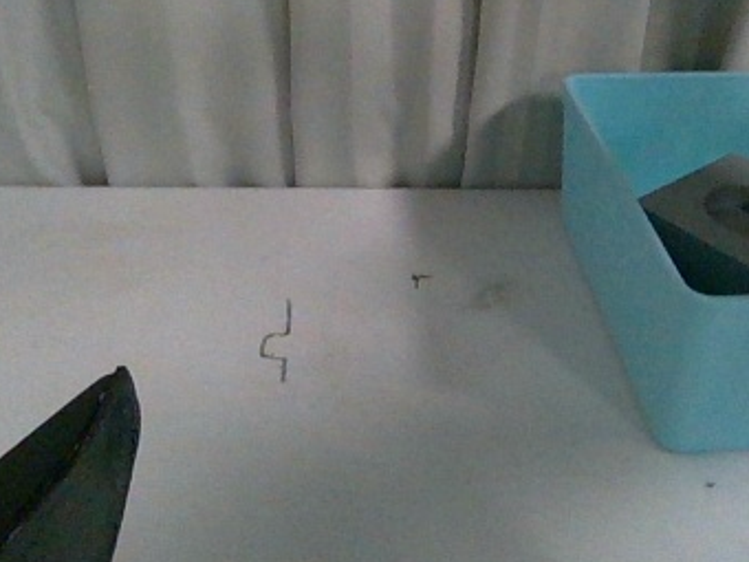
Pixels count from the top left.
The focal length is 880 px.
Distance between end-effector fingertips and the square-recessed gray cube at (743, 228)? (Unit: meters) Leave out the unit.
0.397
how far the blue box at (730, 371) from gripper fingers
(Unit: meters) Leave out the unit.
0.332
